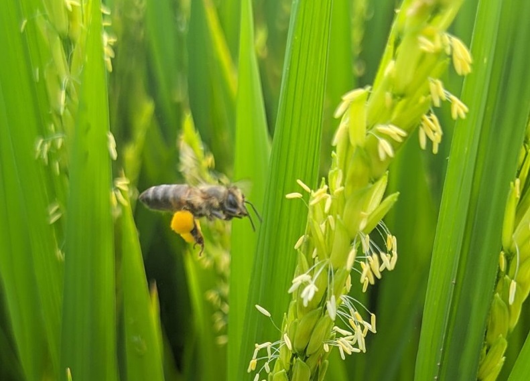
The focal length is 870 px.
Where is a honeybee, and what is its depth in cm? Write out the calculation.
Position in the image: (198, 205)
Edges: (139, 199), (257, 212)
Span in pixels = sqrt((257 - 139)^2 + (212 - 199)^2) = 119 px
Actual span ≈ 1.4 cm
Distance = focal length * actual span / span in pixels = 870 * 1.4 / 119 = 10.2 cm
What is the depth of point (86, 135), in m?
0.087
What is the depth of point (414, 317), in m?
0.108
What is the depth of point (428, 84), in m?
0.059
